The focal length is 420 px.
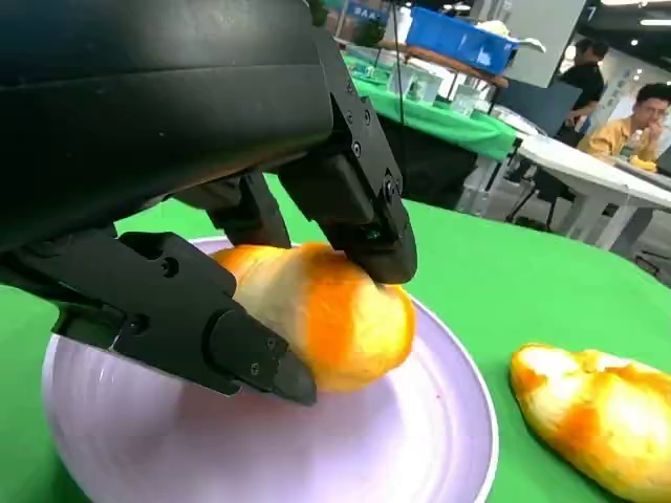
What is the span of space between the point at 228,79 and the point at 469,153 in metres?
0.877

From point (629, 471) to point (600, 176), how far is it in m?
0.996

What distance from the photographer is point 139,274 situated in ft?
0.280

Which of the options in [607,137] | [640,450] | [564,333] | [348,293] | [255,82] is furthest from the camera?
[607,137]

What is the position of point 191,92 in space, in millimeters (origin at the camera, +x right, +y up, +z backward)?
(-23, 25, -63)

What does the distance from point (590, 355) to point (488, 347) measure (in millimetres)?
62

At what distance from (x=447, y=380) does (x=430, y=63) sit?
2.780 feet

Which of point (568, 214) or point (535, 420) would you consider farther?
point (568, 214)

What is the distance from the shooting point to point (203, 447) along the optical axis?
0.518ft

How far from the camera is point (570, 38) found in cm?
103.1

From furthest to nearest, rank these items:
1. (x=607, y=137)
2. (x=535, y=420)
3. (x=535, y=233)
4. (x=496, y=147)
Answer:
(x=607, y=137)
(x=496, y=147)
(x=535, y=233)
(x=535, y=420)

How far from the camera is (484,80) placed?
90.8cm

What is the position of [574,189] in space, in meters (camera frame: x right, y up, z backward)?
(0.575, 0.159, -1.013)

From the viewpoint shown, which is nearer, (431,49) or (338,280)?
(338,280)

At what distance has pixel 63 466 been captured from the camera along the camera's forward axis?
0.141m

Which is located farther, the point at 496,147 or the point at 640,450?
the point at 496,147

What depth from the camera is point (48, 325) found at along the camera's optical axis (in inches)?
7.52

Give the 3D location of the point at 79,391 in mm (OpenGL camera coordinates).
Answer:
(-96, -51, -150)

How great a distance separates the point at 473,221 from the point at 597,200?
68.0 cm

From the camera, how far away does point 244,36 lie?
72 millimetres

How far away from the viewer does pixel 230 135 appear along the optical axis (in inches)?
2.72

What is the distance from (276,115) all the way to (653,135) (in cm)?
273.9

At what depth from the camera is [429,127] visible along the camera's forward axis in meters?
0.833
